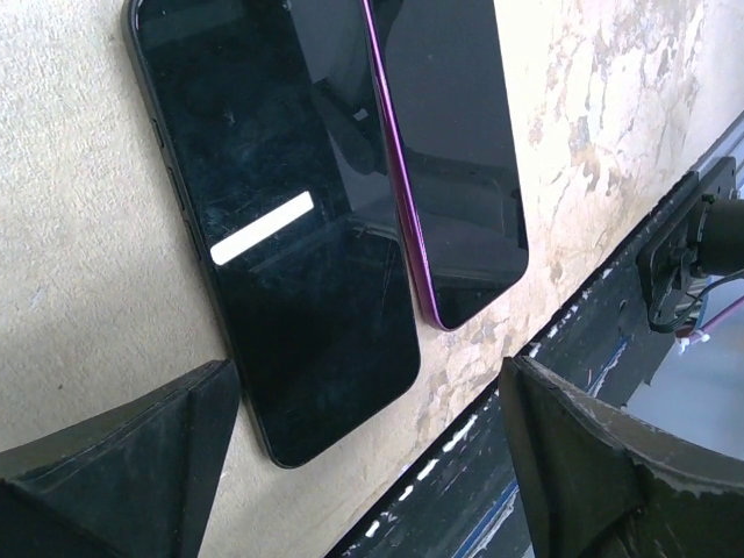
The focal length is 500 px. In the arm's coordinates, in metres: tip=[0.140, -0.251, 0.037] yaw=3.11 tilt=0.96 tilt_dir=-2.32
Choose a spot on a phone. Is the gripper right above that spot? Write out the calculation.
Phone: at (254, 74)
Going straight down, the gripper lands at: (320, 349)
Offset right in the image ~ -0.023 m
Offset up in the image ~ 0.082 m
Image right, in the arm's axes = (cos(yaw), sin(yaw)) = (cos(3.11), sin(3.11)) = (-1.000, 0.032)
Image up, in the arm's axes = (-sin(yaw), cos(yaw)) = (-0.032, -1.000)
Move = offset right * image right + offset up * image up = -0.023 * (-1.000, 0.032) + 0.082 * (-0.032, -1.000) = (0.020, -0.083) m
Target = tip + move = (0.140, -0.251) + (0.020, -0.083) = (0.160, -0.334) m
Length of the move = sqrt(0.020**2 + (-0.083)**2) = 0.085 m
Lined up (within 0.02 m)? 0.085 >= 0.02, so no
